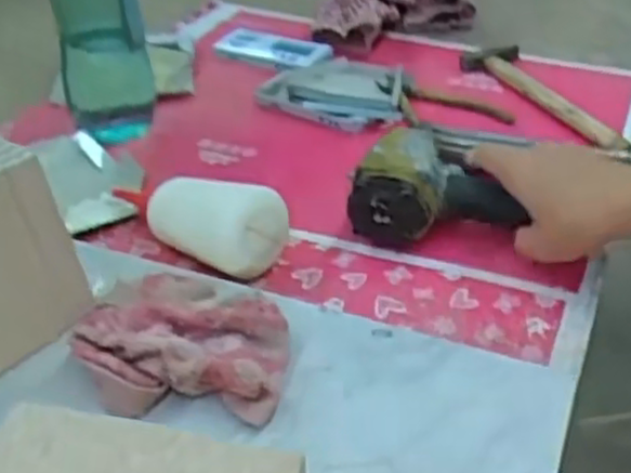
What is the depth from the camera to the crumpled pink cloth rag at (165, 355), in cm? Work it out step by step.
Edges: (69, 340), (289, 357)
Actual span across the view ≈ 13.3 cm
Span in the image = √((289 − 69)² + (357 − 340)²) = 221 px
Focal length ≈ 810 px
Depth = focal length × actual span ÷ span in the image = 810 × 13.3 ÷ 221 = 48.7 cm
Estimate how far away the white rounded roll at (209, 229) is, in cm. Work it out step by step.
Edges: (145, 218), (289, 236)
Actual span across the view ≈ 10.5 cm
Span in the image = √((289 − 145)² + (236 − 218)²) = 145 px
Depth = focal length × actual span ÷ span in the image = 810 × 10.5 ÷ 145 = 58.7 cm
